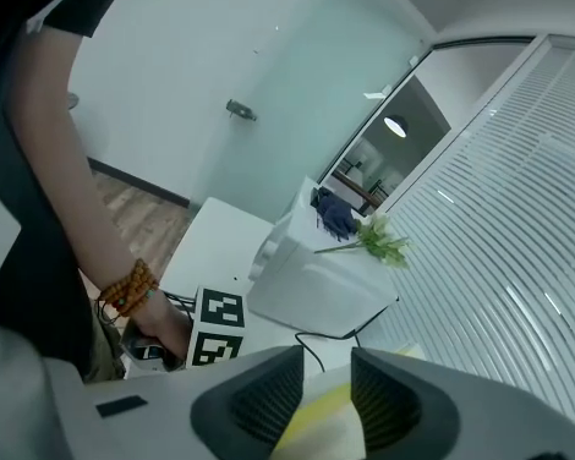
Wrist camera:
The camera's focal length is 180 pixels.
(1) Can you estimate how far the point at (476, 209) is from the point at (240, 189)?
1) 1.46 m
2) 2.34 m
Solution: 1
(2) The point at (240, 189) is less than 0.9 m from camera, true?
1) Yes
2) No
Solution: 2
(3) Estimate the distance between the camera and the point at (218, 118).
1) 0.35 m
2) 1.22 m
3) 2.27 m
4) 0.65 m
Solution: 2
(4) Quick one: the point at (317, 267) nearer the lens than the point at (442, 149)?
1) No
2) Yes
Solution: 2
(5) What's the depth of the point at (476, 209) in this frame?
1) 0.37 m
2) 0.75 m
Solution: 1
